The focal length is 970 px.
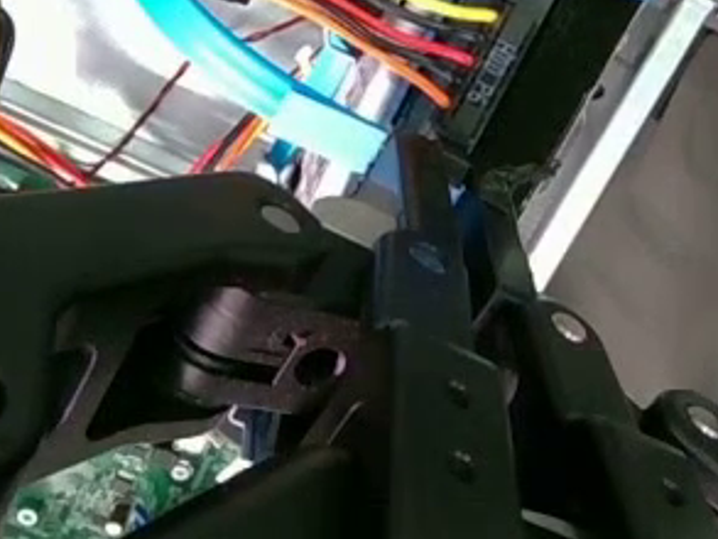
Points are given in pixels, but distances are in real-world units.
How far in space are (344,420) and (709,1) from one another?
0.334 feet

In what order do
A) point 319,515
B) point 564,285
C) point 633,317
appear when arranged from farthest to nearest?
point 564,285 > point 633,317 > point 319,515

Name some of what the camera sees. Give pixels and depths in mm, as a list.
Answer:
- disk [564,6]: 155 mm

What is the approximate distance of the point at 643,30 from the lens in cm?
16.0

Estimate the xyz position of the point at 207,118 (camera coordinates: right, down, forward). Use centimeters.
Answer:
(-4.9, -4.9, 31.6)

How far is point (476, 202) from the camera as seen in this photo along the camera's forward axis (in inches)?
5.75

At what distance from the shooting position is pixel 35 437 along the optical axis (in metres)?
0.070

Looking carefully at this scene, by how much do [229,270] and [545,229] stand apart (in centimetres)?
8.1

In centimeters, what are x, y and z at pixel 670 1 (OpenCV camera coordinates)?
(5.1, -4.4, 15.8)

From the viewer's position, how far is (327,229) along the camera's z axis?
119mm

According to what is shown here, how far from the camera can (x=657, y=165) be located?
287 mm

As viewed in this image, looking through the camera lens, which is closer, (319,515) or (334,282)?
(319,515)

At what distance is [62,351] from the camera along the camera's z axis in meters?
0.088

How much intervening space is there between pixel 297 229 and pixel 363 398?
0.026 meters

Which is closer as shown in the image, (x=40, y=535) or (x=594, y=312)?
(x=594, y=312)

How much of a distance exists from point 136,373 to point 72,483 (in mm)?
256

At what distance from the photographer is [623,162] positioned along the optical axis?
0.313 metres

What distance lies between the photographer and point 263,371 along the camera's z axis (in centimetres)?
11.2
